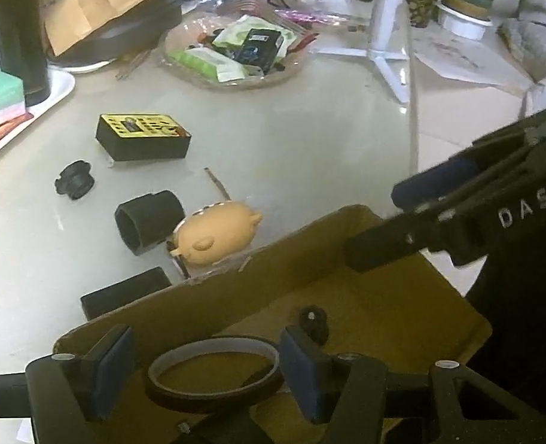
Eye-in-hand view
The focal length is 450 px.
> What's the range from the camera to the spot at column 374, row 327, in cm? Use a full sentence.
Looking through the camera, the spot at column 374, row 327 is about 33.5 centimetres away.
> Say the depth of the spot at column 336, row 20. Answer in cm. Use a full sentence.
The depth of the spot at column 336, row 20 is 78.2 centimetres.
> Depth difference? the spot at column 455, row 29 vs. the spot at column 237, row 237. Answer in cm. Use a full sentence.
Depth-wise, the spot at column 455, row 29 exceeds the spot at column 237, row 237 by 120.3 centimetres.
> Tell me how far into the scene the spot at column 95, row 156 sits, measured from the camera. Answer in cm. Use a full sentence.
The distance between the lens and the spot at column 95, row 156 is 45.0 centimetres.
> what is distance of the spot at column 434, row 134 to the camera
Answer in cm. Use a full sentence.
The range from the camera to the spot at column 434, row 134 is 142.4 centimetres.
